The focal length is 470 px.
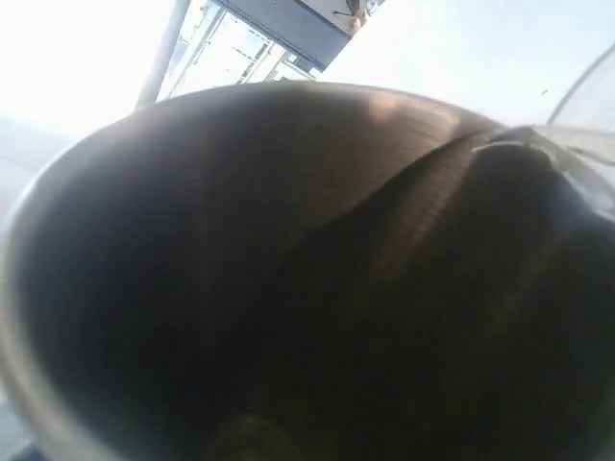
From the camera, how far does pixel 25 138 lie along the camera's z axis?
56.9 cm

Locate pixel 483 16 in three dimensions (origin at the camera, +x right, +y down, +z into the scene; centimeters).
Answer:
(16.7, -18.1, 45.0)

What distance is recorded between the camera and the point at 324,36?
2081 mm

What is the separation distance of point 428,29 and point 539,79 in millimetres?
206

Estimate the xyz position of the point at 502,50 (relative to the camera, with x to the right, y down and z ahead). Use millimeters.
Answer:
(167, -136, 407)

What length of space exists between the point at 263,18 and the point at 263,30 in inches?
1.94

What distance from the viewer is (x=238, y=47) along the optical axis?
262.0 cm

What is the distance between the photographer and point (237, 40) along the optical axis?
8.522 ft

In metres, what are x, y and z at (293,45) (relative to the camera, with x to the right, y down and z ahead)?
(-0.055, -0.722, 2.092)

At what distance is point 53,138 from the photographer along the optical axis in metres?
0.59

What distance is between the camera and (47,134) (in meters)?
0.59

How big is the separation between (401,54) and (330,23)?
1.62 metres

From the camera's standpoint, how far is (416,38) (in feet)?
1.79

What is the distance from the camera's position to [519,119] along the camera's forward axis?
354 mm

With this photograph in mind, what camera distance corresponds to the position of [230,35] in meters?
2.57
